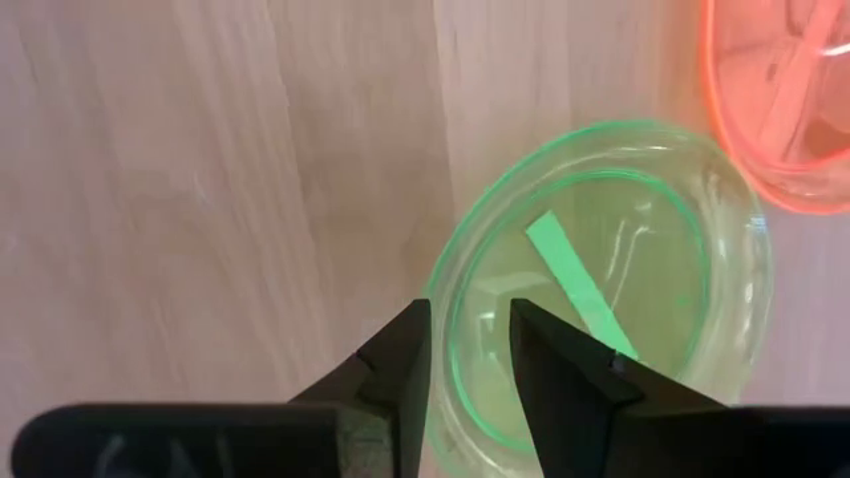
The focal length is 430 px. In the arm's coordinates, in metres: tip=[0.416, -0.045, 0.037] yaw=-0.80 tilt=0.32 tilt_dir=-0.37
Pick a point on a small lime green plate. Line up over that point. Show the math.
Small lime green plate: pixel (624, 306)
Where the gripper would land: (422, 271)
Gap right in the picture ≈ 0.092 m
Gap up in the picture ≈ -0.024 m
Picture right, in the arm's axes = (cos(yaw), sin(yaw)) = (cos(-0.80), sin(-0.80)) = (0.697, -0.717)
Picture up, in the arm's axes = (-sin(yaw), cos(yaw)) = (0.717, 0.697)
Move = gap right × picture right + gap up × picture up = 0.092 × (0.697, -0.717) + (-0.024) × (0.717, 0.697) = (0.047, -0.083) m
Goal = tip + move = (0.416, -0.045) + (0.047, -0.083) = (0.463, -0.128) m
Distance to move = √(0.047² + (-0.083)²) = 0.095 m
Lined up before moving (within 0.02 m)? 0.095 ≥ 0.02, so no
